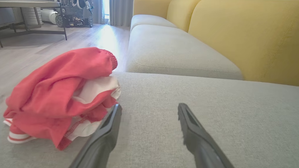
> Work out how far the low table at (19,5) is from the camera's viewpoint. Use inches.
around 57.3 in
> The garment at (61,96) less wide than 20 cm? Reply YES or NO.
YES
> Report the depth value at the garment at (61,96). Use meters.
around 0.162 m
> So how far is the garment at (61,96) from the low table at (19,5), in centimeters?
around 207.0 cm
